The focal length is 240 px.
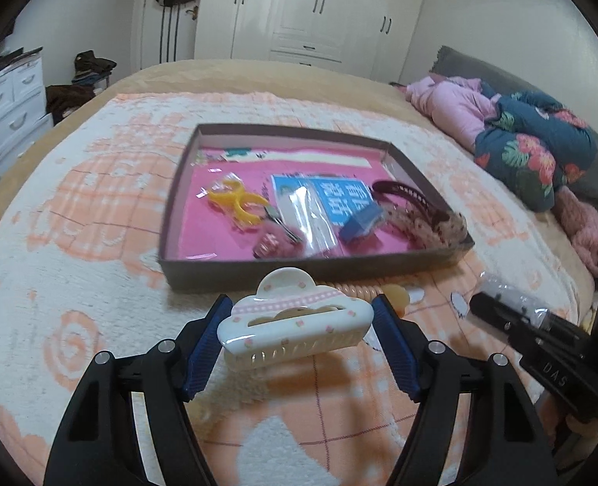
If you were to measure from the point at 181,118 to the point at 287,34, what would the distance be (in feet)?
7.793

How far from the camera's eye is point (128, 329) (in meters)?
0.127

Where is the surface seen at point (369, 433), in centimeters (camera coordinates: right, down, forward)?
(4.5, 12.3, 11.3)

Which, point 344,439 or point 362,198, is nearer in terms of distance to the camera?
point 344,439

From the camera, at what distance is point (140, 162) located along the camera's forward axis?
0.828 feet

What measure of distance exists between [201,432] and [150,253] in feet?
0.479

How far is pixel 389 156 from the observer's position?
35.9cm

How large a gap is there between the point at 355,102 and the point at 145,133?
0.637 meters

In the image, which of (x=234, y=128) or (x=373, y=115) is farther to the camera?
(x=373, y=115)

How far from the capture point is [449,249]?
0.201 m

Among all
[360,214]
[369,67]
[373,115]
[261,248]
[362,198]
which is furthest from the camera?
[369,67]

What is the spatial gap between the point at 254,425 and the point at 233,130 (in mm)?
324

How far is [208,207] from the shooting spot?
0.224 meters

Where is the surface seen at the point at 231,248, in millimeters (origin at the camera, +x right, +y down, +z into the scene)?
(-57, 4, 198)

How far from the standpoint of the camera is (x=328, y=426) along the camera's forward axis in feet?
0.378

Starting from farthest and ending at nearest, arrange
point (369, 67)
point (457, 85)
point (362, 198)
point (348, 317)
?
point (369, 67), point (457, 85), point (362, 198), point (348, 317)

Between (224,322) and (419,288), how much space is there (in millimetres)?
186

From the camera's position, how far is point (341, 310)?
0.110m

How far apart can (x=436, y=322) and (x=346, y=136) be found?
0.939 feet

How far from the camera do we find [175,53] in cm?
195.9

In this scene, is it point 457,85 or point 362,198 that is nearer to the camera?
point 362,198

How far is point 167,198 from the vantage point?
170 mm

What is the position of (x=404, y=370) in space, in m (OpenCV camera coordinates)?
(0.037, 0.045, 0.070)
